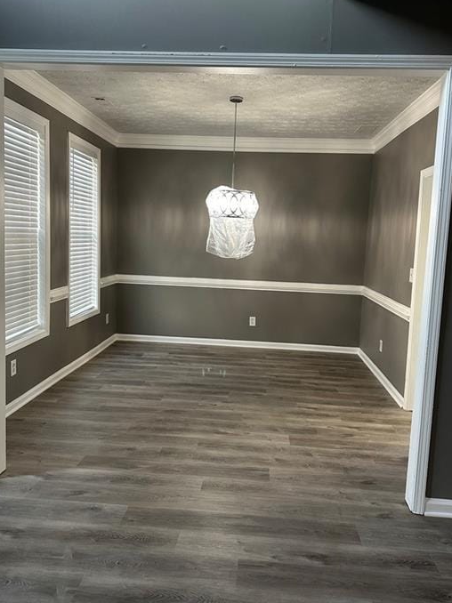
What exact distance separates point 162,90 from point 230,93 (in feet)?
1.89

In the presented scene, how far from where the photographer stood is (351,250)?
5.70 m

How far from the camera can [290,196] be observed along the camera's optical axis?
18.6 ft

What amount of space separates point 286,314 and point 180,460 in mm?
3227

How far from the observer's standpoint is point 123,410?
3706 millimetres

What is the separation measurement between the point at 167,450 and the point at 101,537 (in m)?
0.91

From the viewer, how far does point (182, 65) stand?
2.23 metres

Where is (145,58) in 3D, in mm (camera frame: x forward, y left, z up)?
(2219, 401, 1213)

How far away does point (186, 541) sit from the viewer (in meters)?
2.16

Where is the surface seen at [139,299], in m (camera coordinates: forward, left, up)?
(5.97, 1.15, 0.03)

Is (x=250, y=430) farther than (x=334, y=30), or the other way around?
(x=250, y=430)

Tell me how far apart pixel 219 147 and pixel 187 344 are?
8.38 ft

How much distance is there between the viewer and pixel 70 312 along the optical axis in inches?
180

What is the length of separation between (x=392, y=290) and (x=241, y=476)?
2.60m

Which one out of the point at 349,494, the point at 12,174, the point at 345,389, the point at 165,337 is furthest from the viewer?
the point at 165,337

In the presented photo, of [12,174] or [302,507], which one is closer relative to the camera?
[302,507]

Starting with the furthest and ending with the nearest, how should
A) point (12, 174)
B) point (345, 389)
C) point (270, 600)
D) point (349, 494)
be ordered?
1. point (345, 389)
2. point (12, 174)
3. point (349, 494)
4. point (270, 600)

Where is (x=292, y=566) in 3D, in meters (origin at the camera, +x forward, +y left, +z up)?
(2.03, -0.29, -1.17)

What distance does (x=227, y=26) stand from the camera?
218 cm

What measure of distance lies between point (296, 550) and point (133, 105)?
3.89m

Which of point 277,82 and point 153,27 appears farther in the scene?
point 277,82

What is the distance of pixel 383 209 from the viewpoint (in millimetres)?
4979

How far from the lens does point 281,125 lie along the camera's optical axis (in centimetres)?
487
